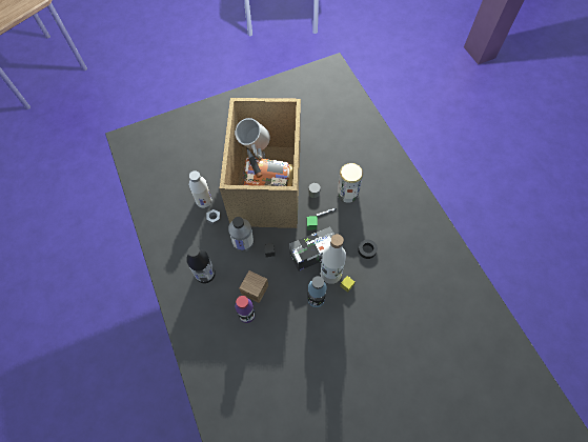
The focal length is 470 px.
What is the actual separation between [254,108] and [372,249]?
1.750ft

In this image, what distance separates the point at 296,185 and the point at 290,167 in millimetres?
141

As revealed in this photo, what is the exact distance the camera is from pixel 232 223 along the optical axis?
125.0 centimetres

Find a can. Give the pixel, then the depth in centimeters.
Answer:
(349,182), 132.2 centimeters

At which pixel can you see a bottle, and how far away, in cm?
(200, 189), 133.6 cm

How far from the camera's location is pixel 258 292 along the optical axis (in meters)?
1.244

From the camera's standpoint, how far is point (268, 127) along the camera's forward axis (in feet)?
4.703

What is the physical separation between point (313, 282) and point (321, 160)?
1.586 ft

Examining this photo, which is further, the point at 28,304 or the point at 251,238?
the point at 28,304

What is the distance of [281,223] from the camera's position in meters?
1.368

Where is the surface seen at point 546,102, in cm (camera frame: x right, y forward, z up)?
(132.1, 250.2, 61.9)

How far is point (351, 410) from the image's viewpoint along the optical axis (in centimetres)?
116.1

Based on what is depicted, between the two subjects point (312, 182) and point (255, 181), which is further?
point (312, 182)

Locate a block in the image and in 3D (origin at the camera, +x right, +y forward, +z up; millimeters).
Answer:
(254, 286), at (-108, 1250, -177)

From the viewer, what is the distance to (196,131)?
1557mm

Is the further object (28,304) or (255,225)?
(28,304)

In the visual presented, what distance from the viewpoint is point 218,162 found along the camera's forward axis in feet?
4.919

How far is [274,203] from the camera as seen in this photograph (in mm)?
1261

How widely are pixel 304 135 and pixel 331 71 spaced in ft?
0.968

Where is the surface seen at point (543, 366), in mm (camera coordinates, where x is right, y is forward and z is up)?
(637, 1207, -372)
